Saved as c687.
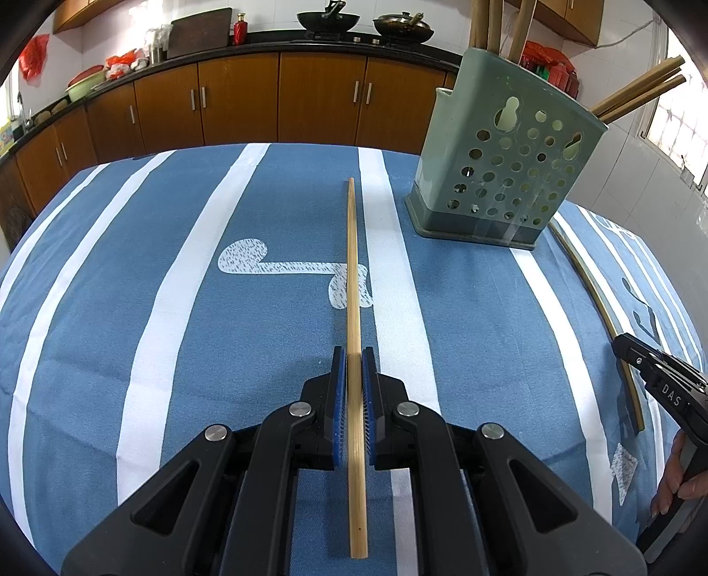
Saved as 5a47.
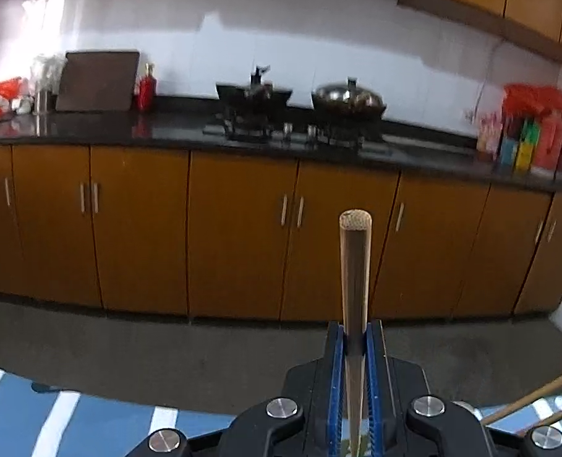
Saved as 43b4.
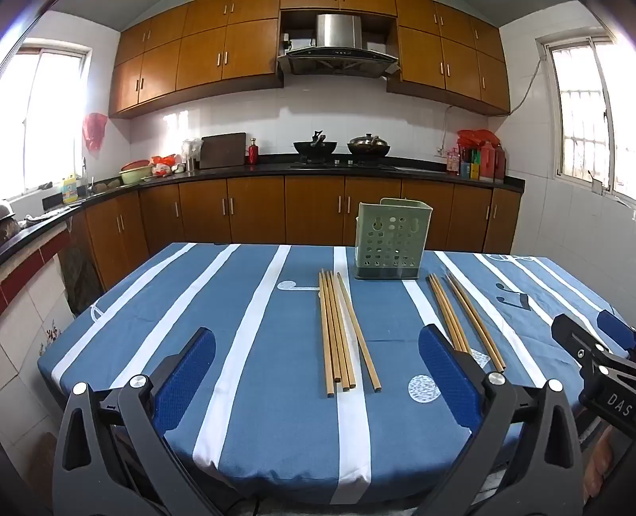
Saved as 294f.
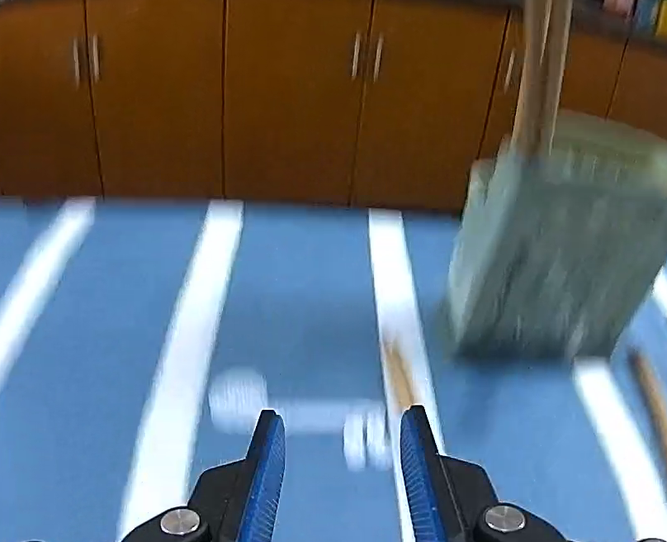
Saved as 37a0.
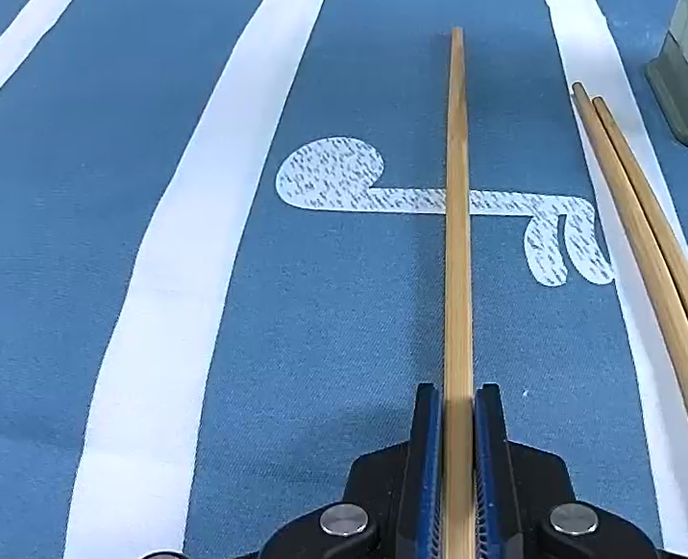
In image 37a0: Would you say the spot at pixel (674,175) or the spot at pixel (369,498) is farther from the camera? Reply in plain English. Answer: The spot at pixel (674,175) sits farther back.
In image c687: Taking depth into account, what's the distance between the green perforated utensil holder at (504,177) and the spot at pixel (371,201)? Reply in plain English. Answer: Around 4.4 inches.
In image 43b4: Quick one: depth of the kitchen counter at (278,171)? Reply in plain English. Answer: The depth is 57.3 inches.
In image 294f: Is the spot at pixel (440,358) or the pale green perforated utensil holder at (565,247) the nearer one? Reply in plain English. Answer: I'd say the pale green perforated utensil holder at (565,247).
